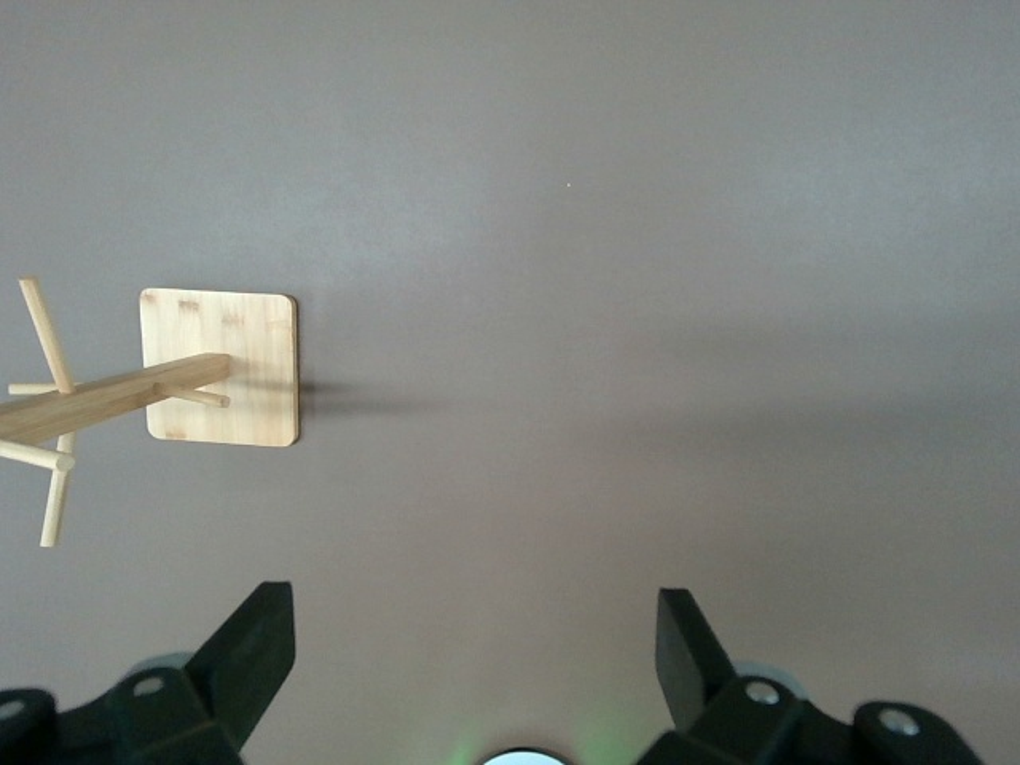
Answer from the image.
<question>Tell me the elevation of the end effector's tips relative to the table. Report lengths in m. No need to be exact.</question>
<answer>0.48 meters</answer>
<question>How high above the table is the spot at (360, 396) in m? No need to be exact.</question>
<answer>0.00 meters</answer>
